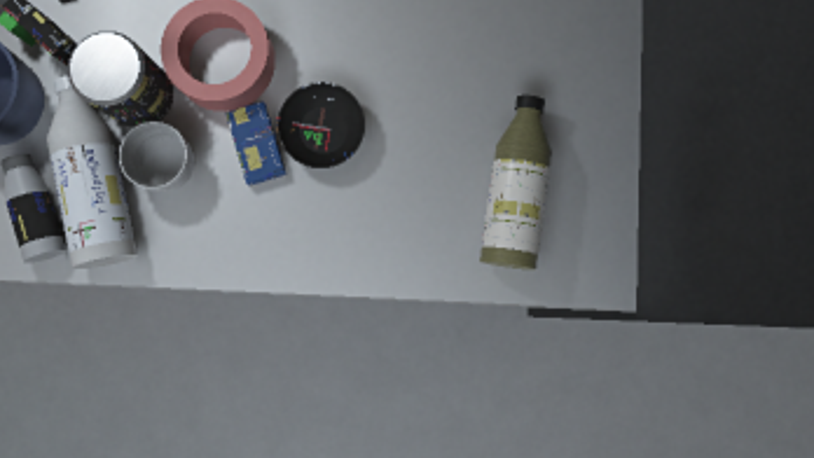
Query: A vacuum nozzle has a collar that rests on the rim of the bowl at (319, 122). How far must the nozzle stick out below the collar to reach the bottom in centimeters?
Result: 2.5
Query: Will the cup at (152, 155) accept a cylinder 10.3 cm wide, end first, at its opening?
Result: Nope
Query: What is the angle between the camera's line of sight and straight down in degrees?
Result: 5
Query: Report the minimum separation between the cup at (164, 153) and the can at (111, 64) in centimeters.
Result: 1.0
